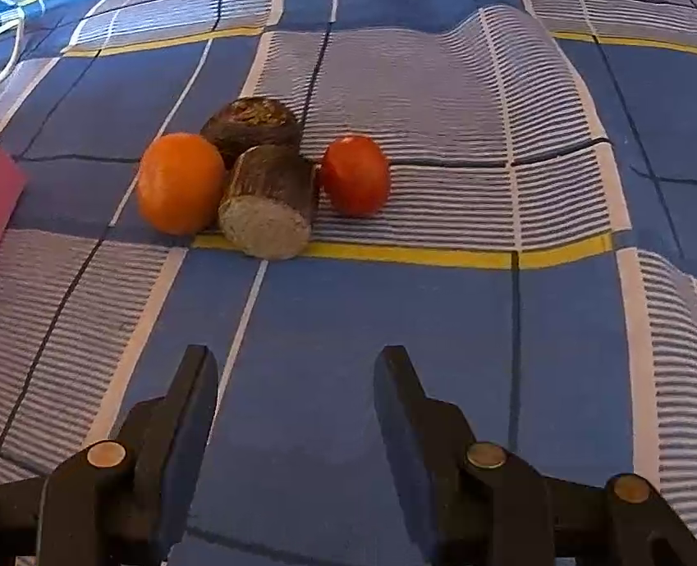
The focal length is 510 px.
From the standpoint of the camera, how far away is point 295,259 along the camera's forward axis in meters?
0.19

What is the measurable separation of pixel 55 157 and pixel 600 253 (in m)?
0.27

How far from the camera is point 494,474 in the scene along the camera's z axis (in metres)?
0.08

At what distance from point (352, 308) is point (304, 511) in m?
0.07

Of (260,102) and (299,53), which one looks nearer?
(260,102)

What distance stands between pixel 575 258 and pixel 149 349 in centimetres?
15.2

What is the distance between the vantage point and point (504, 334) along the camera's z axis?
0.16m

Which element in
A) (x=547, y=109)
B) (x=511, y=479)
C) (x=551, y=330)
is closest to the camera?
(x=511, y=479)

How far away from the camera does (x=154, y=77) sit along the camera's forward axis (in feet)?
0.89

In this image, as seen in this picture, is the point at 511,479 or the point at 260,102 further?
the point at 260,102

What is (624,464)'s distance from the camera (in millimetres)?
123

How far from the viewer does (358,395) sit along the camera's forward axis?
15.3 cm

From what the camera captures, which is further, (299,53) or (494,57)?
(299,53)

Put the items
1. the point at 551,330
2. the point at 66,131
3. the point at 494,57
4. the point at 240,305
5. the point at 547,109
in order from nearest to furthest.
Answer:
the point at 551,330 → the point at 240,305 → the point at 547,109 → the point at 494,57 → the point at 66,131

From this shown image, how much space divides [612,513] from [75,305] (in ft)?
0.63

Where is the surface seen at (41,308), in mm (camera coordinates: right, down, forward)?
(-126, 13, 182)

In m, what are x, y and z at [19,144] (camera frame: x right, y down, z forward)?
(-0.197, -0.080, 0.249)

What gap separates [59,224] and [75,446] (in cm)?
11.4

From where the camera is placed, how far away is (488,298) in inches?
6.58

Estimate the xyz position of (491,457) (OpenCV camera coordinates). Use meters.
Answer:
(0.025, 0.030, 0.081)

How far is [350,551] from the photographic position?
12.5cm

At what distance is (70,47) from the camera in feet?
1.00

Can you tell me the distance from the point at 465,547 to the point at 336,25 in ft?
0.90
